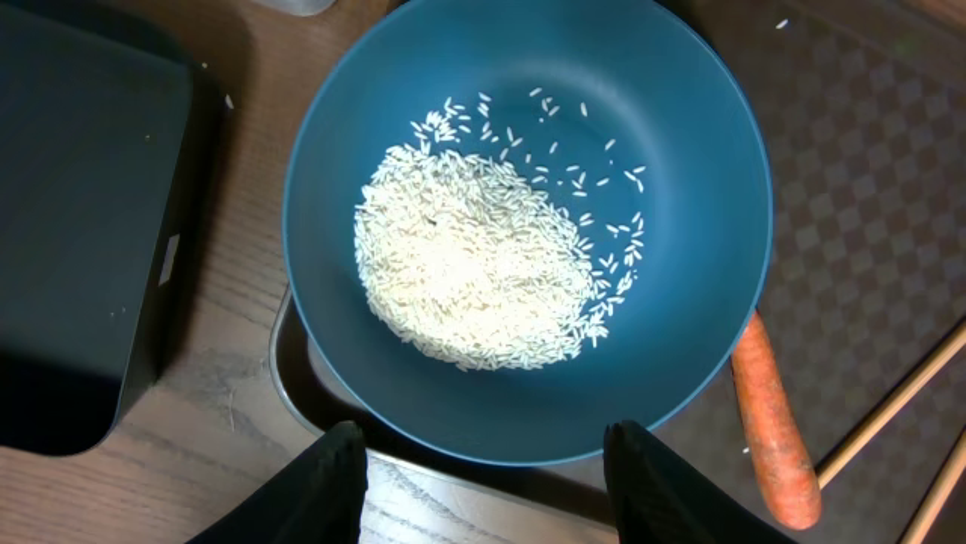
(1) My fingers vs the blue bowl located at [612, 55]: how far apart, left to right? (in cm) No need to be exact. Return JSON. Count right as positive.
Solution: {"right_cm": 6}
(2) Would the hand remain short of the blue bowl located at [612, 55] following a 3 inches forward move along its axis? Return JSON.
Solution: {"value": true}
